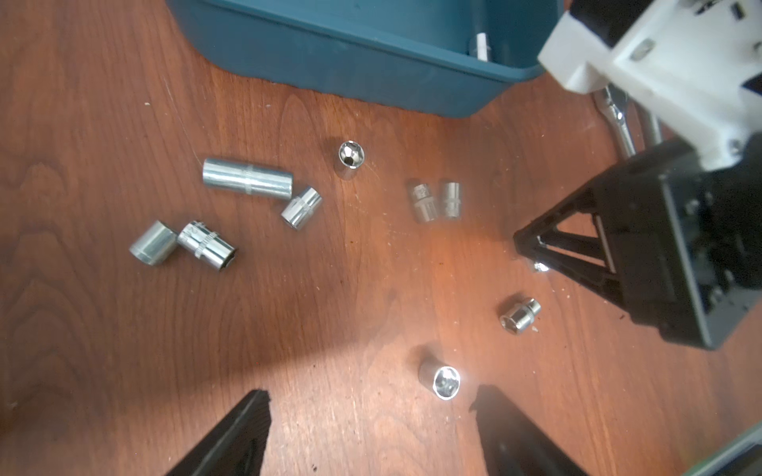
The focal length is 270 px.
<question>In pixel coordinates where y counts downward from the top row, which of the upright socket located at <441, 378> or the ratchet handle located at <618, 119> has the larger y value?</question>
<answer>the upright socket</answer>
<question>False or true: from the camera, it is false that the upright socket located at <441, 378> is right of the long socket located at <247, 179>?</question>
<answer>false</answer>
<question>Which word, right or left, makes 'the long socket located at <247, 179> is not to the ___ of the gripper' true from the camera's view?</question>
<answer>right</answer>
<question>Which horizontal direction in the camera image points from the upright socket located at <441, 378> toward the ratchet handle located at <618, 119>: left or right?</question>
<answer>right</answer>
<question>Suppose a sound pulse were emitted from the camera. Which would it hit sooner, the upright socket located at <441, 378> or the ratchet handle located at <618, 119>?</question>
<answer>the upright socket</answer>
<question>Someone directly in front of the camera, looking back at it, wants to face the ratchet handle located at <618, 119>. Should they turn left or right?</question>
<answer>left</answer>
